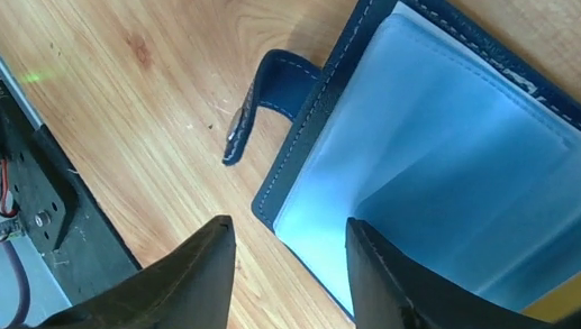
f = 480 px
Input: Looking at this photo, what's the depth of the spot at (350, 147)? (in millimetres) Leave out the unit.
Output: 139
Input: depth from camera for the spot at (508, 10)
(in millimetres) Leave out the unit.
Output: 106
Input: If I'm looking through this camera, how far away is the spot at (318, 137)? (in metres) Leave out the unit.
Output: 0.148
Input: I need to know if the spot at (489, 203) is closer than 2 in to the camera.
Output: nope
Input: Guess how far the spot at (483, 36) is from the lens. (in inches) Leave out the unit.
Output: 4.3
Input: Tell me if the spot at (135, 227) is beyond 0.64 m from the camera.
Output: nope
